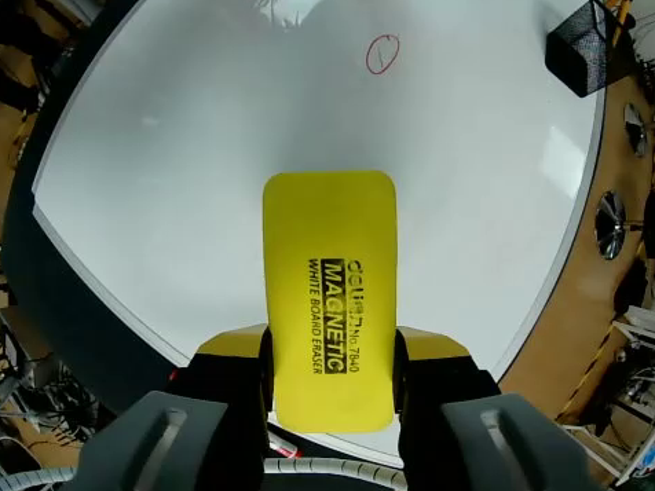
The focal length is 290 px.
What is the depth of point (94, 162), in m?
0.23
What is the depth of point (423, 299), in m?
0.23
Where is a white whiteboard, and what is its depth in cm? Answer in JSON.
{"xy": [258, 66], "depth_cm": 23.7}
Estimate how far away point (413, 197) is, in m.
0.23
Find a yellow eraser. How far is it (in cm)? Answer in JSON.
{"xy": [328, 222], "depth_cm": 9.6}
